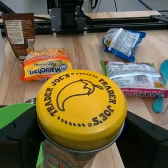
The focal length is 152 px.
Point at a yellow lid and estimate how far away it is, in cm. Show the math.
Location: (80, 109)
Opposite edges: (37, 93), (122, 126)
Apparent size = sqrt((122 - 37)^2 + (126 - 93)^2) = 91 px
Actual size: about 4.6 cm
Depth = focal length * actual size / apparent size = 152 * 4.6 / 91 = 7.7 cm
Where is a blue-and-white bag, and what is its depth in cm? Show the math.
Location: (120, 39)
Opposite edges: (105, 34), (137, 47)
Apparent size = sqrt((137 - 105)^2 + (47 - 34)^2) = 35 px
Actual size: about 9.9 cm
Depth = focal length * actual size / apparent size = 152 * 9.9 / 35 = 43.0 cm
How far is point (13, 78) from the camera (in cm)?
39.1
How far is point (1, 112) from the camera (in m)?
0.27
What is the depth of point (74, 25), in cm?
53.1
